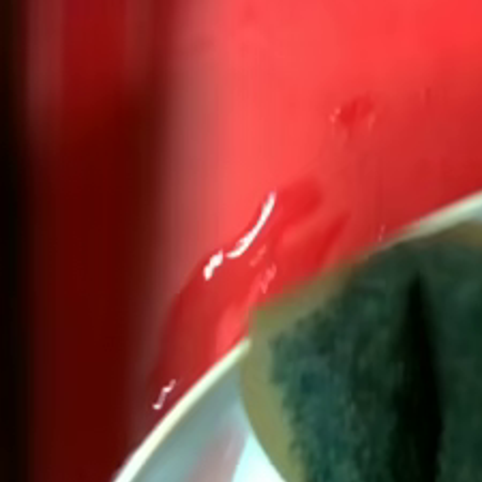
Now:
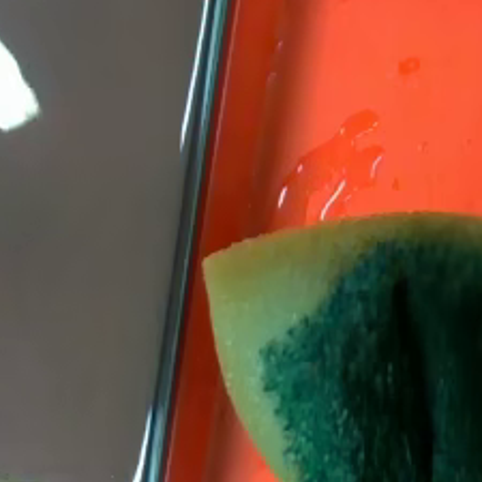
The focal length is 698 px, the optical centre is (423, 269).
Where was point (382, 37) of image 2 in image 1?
[310, 70]
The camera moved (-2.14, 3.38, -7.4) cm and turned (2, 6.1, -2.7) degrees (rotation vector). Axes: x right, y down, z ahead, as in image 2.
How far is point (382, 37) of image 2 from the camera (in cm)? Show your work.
Match in image 1: (310, 70)
Lens distortion: small
With the camera's turn undone = (310, 70) rotated by (-2, -6.1, 2.7) degrees = (243, 85)
Disparity in x = 243 − 382 = -139 px
Pixels from centre = 243 − 423 = -180 px
Depth = (focal length × move right − pixels from centre × move ahead) / disparity = (698 × (-2.14) − (-180) × (-7.4)) / (-139) = (-1493.72 − 1332) / (-139) = -2825.72 / (-139) = 20.3 cm
